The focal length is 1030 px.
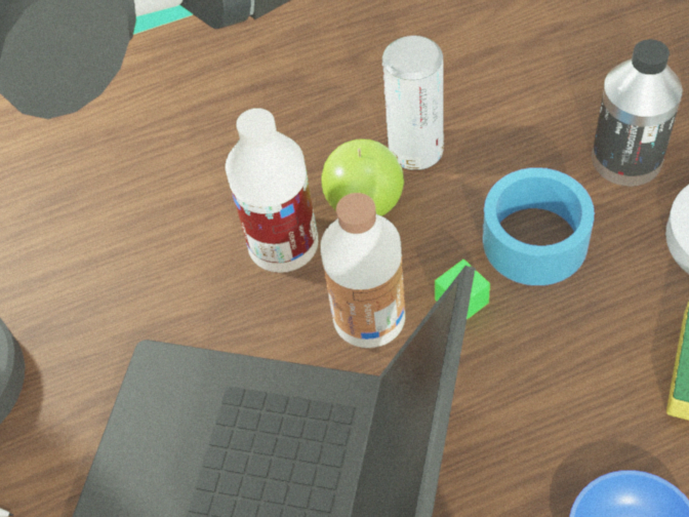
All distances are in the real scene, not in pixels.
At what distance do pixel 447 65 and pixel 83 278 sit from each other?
0.430 m

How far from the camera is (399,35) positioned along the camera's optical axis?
43.70 inches

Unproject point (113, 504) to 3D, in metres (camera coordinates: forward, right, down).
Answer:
(0.829, -0.184, 0.196)

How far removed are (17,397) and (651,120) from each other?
1.970 ft

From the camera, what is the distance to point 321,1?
1149mm

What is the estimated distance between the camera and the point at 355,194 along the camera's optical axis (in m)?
0.793

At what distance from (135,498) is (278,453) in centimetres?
11.8

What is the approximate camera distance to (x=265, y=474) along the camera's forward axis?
0.831m

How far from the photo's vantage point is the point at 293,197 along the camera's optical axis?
874 mm

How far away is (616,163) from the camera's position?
955mm

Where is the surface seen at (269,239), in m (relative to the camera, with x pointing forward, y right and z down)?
(0.910, -0.066, -0.017)

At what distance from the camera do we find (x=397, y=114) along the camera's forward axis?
942 millimetres

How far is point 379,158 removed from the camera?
932 millimetres

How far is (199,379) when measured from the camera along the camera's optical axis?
88.5 centimetres

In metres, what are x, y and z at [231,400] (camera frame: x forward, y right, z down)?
(0.870, -0.095, 0.119)

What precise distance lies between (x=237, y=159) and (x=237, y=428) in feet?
0.728
